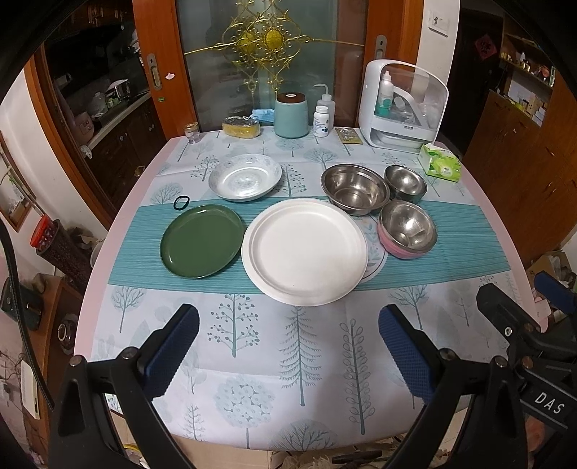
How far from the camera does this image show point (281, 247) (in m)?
0.409

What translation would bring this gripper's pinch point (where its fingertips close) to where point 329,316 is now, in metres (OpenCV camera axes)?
(0.067, 0.079, 0.202)

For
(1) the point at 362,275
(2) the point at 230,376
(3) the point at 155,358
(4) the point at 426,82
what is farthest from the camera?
(4) the point at 426,82

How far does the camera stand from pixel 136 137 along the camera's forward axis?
1300mm

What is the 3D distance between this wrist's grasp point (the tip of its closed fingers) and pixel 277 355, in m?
0.213

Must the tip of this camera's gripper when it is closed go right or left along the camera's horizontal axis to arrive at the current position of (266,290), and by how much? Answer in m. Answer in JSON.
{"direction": "left", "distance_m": 0.032}

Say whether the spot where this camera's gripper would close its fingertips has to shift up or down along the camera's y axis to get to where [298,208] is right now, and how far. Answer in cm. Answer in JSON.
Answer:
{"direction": "up", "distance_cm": 10.9}

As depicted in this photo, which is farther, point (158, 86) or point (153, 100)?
point (153, 100)

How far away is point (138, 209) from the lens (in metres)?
0.483

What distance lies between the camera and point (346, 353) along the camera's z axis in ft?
0.974

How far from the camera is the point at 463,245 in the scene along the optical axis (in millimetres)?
402

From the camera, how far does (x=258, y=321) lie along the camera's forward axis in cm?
33.1

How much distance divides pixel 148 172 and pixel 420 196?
0.765 meters

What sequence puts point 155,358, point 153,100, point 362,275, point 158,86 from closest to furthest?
point 155,358 → point 362,275 → point 158,86 → point 153,100

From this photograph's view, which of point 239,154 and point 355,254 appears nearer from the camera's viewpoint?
point 355,254

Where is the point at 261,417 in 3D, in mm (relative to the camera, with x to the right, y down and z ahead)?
(-36, 246, 243)

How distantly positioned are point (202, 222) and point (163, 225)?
10.7 centimetres

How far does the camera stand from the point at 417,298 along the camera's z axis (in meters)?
0.341

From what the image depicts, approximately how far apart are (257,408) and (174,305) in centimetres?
22.0

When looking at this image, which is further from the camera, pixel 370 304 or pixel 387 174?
pixel 387 174

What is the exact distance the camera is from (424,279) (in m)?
0.362

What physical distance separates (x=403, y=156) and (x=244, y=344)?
68.1 cm

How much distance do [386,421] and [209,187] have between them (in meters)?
0.570

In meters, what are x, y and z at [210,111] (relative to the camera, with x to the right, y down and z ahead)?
(-0.280, -0.488, 0.675)

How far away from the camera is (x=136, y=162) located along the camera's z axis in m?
1.348

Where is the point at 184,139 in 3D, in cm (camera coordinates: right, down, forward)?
(-38.1, -39.0, 69.1)

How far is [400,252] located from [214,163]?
0.520 m
